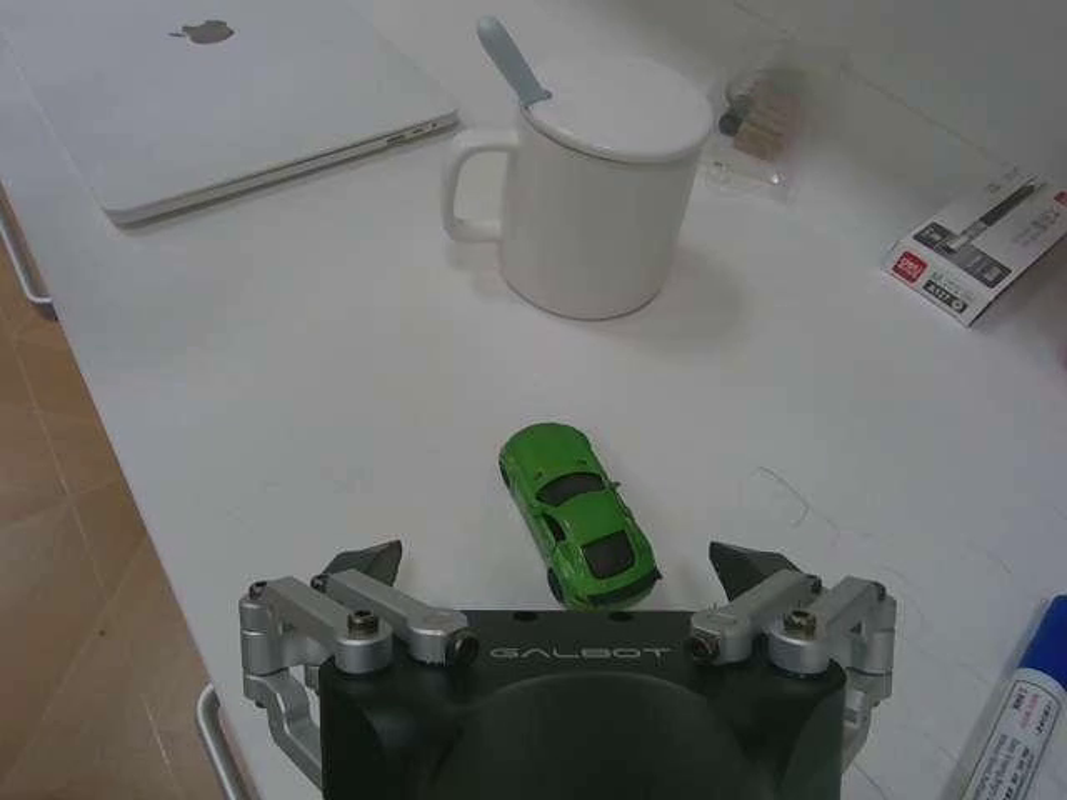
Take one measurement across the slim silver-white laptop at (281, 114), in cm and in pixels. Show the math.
True span ≈ 23.7 cm
Edge pixels: (42, 114), (455, 114)
Apparent span = 455 - 42 = 413 px
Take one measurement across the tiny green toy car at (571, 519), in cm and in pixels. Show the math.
True span ≈ 3.7 cm
Edge pixels: (533, 536), (621, 497)
Apparent span = √((621 - 533)² + (536 - 497)²) = 96 px
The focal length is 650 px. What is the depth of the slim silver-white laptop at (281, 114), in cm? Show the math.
Distance from the camera = focal length · true span / apparent span = 650 · 23.7 / 413 = 37.3 cm
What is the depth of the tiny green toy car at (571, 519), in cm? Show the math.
Distance from the camera = focal length · true span / apparent span = 650 · 3.7 / 96 = 25.1 cm
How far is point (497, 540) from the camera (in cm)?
25.7
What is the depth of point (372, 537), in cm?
25.2
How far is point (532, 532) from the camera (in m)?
0.254
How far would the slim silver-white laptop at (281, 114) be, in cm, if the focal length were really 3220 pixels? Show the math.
Distance from the camera = focal length · true span / apparent span = 3220 · 23.7 / 413 = 184.8 cm
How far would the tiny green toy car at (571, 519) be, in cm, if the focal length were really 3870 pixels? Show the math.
Distance from the camera = focal length · true span / apparent span = 3870 · 3.7 / 96 = 149.2 cm
